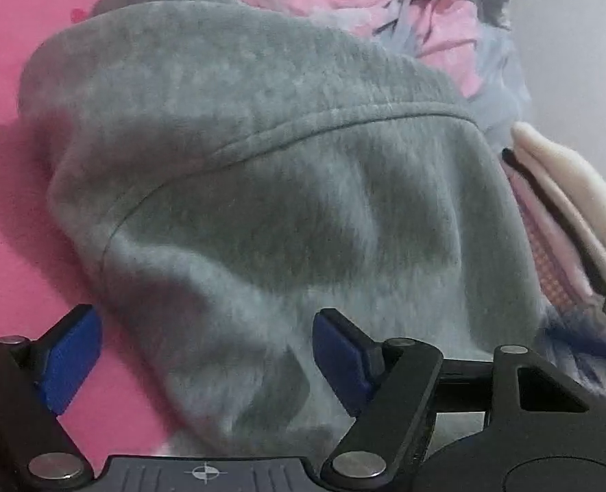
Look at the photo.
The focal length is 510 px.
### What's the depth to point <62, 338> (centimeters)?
10.5 centimeters

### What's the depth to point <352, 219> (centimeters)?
15.5 centimeters

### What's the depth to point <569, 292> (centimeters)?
67.2 centimeters

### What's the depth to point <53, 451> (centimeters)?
6.4 centimeters

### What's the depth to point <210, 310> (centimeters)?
14.0 centimeters

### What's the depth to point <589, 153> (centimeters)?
157.4 centimeters

